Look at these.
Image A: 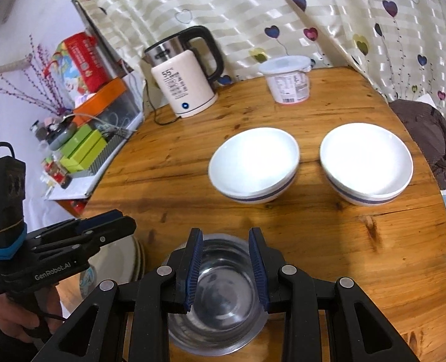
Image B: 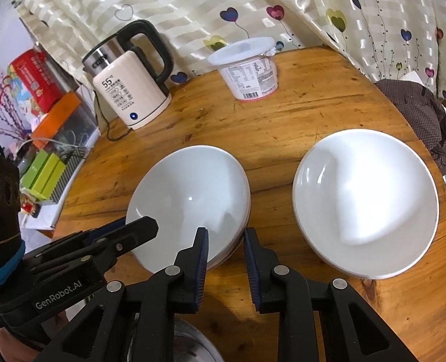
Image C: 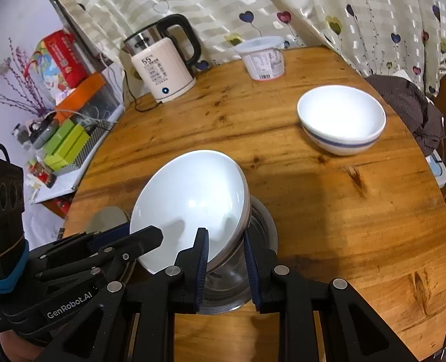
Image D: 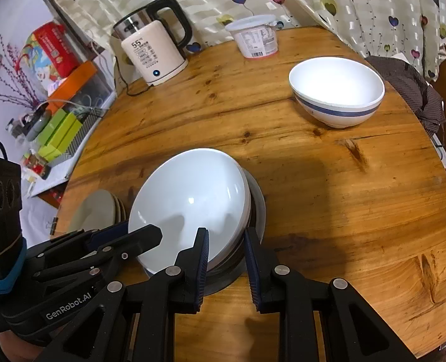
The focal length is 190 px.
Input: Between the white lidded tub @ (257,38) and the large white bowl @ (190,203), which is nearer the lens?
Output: the large white bowl
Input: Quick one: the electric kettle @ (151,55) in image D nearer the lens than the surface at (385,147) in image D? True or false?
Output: false
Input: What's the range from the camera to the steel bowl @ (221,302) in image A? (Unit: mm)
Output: approx. 183 mm
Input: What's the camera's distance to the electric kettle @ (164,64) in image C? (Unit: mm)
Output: approx. 441 mm
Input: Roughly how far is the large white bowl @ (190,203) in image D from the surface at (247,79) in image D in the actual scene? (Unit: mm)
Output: approx. 266 mm
